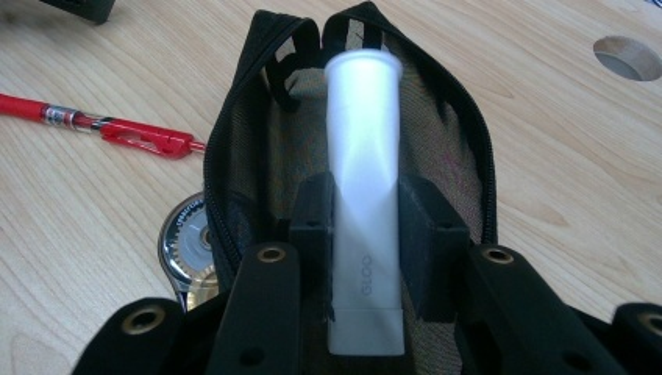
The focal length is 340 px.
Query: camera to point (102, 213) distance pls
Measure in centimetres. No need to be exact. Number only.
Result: 17
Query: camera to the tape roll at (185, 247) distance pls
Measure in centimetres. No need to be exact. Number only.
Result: 15
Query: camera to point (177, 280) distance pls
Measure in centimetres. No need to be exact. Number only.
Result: 15
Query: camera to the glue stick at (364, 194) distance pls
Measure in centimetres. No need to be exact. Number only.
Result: 10
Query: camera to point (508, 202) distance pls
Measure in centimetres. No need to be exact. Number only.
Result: 19
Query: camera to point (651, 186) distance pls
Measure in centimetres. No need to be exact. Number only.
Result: 20
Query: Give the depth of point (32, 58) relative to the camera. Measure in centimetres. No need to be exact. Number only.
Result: 22
